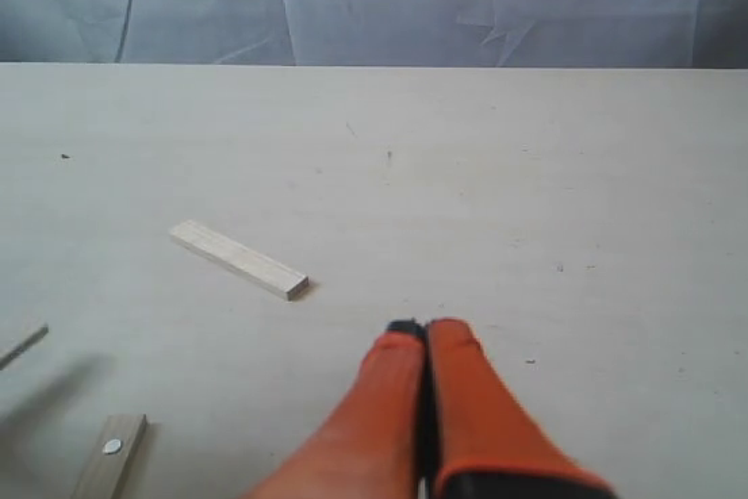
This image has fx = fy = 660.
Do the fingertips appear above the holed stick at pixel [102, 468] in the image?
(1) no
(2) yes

2

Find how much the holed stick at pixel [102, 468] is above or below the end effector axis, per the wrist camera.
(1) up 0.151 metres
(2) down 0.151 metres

2

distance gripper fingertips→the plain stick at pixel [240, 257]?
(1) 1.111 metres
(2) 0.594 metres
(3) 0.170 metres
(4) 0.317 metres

4

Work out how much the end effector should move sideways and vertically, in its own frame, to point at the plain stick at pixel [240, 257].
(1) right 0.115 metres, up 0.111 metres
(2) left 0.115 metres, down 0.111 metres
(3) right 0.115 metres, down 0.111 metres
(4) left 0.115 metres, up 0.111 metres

2

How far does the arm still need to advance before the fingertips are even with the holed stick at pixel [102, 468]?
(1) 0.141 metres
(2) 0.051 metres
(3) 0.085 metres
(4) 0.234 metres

1

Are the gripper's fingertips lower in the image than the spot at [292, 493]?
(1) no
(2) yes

1

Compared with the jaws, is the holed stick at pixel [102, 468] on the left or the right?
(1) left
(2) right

1

